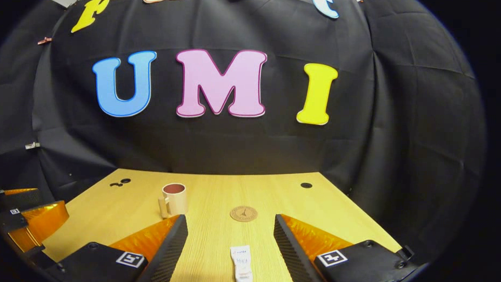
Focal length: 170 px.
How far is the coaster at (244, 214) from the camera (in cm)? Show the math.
Real size ≈ 9.4 cm
Opposite edges: (229, 214), (258, 214)
Apparent size = 258 − 229 = 29 px
Depth = focal length × real size ÷ apparent size = 170 × 9.4 ÷ 29 = 55.1 cm
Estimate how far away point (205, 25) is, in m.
0.555
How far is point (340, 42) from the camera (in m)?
0.586
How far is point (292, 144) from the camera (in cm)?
77.8
